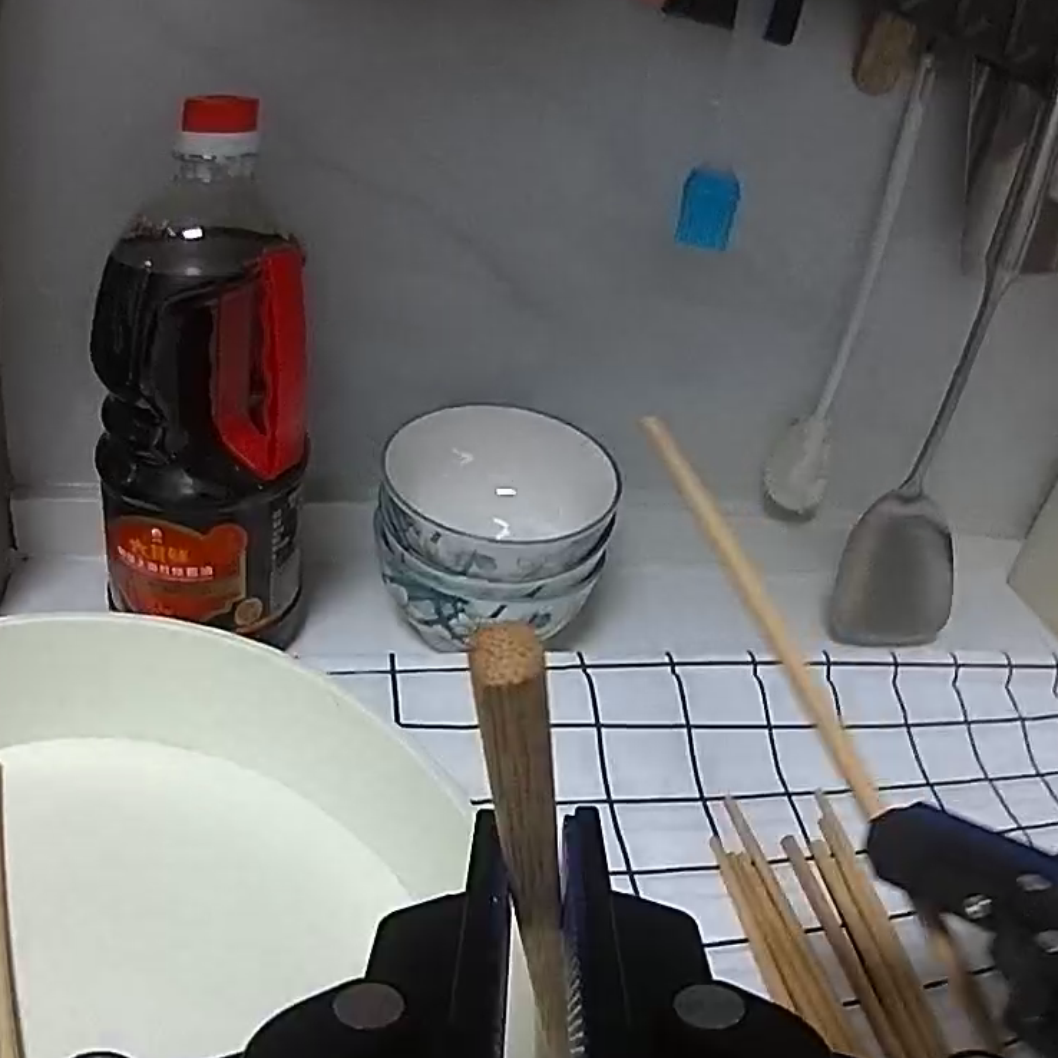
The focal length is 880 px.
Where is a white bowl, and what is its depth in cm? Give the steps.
Location: (506, 492)
Edges: (383, 473), (614, 512)
Size in the image = √((614 - 383)² + (512 - 473)²) = 234 px
Physical size ≈ 11.0 cm
Distance from the camera = focal length × physical size / size in the image = 880 × 11.0 / 234 = 41.4 cm
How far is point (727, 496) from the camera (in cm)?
55.6
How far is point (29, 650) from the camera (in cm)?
29.6
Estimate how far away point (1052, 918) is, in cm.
14.2
